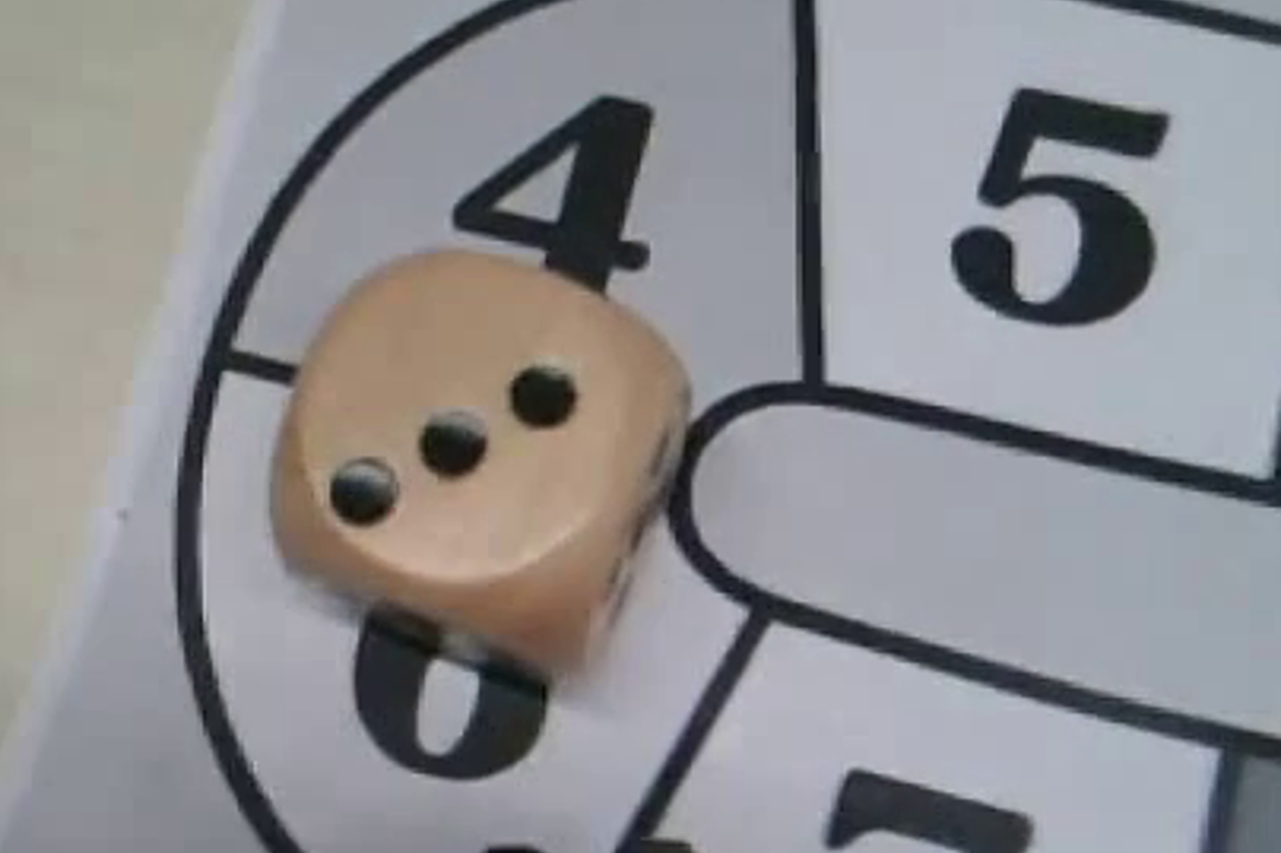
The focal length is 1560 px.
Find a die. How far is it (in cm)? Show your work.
Position in the image: (474, 486)
Edge pixels: (298, 368), (647, 519)
Size in the image = sqrt((647 - 298)**2 + (519 - 368)**2) = 380 px
Physical size ~ 3.1 cm
Distance = focal length * physical size / size in the image = 1560 * 3.1 / 380 = 12.7 cm
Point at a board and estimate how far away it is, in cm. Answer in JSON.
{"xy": [1019, 578], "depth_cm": 14.6}
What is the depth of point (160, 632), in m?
0.153
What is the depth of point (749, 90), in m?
0.158
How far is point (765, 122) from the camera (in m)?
0.157
